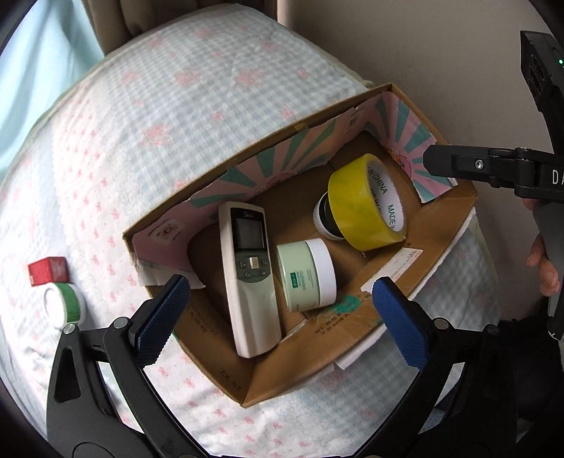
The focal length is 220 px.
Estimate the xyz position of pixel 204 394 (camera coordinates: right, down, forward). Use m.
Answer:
(-0.100, 0.231, 0.196)

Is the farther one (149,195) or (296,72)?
(296,72)

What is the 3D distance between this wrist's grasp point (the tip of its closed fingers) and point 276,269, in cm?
10.9

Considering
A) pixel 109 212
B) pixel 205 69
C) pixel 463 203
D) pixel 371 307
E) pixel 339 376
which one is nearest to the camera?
pixel 371 307

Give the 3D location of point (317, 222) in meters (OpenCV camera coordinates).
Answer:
(0.037, 0.008, 0.233)

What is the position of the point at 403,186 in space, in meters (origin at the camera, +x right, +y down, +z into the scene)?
(0.164, -0.040, 0.264)

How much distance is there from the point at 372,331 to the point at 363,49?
2.007 feet

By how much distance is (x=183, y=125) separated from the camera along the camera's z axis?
10.63 inches

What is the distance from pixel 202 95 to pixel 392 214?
31.5 centimetres

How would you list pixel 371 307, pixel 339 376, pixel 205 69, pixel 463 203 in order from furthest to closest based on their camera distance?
pixel 205 69 > pixel 339 376 > pixel 463 203 > pixel 371 307

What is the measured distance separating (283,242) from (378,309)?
15.3 cm

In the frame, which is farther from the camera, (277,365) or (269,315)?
(269,315)

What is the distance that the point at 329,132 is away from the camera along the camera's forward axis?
0.663ft

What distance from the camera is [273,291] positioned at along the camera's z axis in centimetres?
22.2

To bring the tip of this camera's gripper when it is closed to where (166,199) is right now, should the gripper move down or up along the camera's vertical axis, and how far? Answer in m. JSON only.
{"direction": "up", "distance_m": 0.048}

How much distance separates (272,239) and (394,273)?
0.14 m

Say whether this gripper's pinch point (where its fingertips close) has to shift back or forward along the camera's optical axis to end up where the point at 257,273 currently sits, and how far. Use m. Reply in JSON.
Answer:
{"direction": "forward", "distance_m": 0.079}

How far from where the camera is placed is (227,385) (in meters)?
0.13

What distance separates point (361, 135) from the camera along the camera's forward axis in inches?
10.94

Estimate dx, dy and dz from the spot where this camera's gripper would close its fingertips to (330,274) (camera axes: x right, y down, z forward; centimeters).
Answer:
(4.1, 1.5, 4.8)

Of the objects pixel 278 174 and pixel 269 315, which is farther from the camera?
pixel 278 174

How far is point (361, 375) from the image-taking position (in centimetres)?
20.8

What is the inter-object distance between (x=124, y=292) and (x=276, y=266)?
208mm

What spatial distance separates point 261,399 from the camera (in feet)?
0.40

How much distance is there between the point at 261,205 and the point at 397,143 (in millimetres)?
192

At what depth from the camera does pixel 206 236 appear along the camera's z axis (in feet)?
0.78

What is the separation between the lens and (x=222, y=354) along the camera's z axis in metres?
0.16
